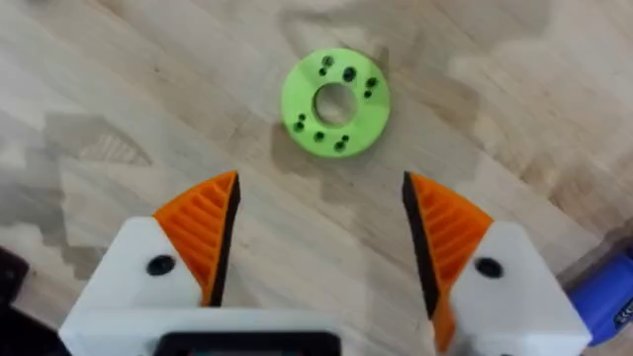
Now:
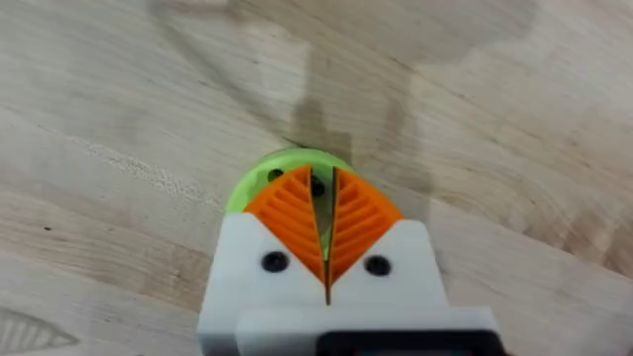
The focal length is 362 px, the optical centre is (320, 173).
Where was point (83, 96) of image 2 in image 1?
out of view
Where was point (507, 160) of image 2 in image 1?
[494, 96]
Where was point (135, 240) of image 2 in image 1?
[213, 93]
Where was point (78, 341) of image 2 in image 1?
[152, 164]
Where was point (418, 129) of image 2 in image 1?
[435, 56]
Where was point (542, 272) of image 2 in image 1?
[501, 192]
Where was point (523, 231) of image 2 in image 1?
[493, 156]
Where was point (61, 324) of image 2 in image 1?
[146, 145]
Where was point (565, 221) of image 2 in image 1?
[526, 155]
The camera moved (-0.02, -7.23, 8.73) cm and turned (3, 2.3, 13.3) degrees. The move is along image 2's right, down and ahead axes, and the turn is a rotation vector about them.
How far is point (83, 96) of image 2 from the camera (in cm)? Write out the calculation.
In image 1: out of view, so can't triangulate
Depth ≈ 20.6 cm
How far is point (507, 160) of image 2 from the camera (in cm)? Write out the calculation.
In image 1: (494, 96)
Lens distortion: small
Corrected for the turn = (494, 96) rotated by (-3, -2.3, -13.3) degrees = (455, 82)
Disparity in y = 82 - 160 = -78 px
Pixels from centre = 82 - 173 = -91 px
Depth = (focal length * move down - pixels from centre * move ahead) / disparity = (362 * (-7.23) - (-91) * 8.73) / (-78) = (-2617.26 - (-794.43)) / (-78) = -1822.83 / (-78) = 23.4 cm
